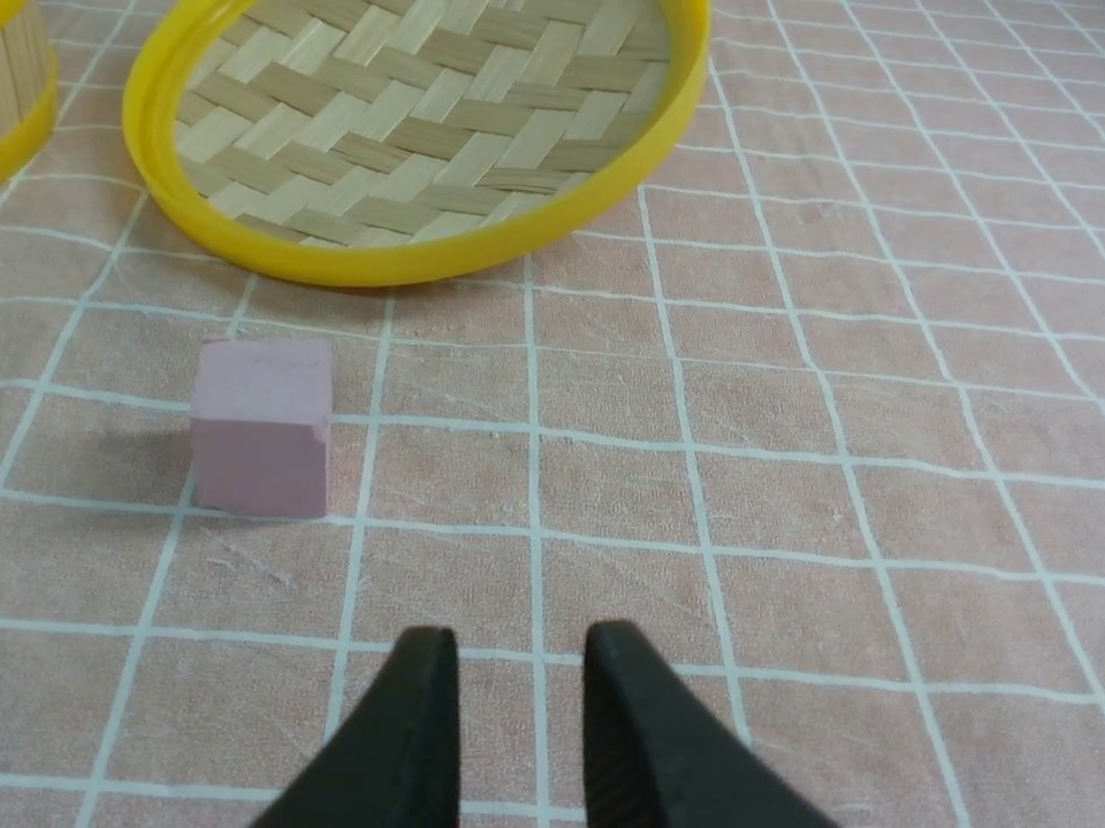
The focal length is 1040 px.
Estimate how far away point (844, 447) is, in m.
0.324
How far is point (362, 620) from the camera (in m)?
0.260
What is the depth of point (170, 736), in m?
0.233
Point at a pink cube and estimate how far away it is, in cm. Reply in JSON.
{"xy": [263, 381], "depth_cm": 27.0}
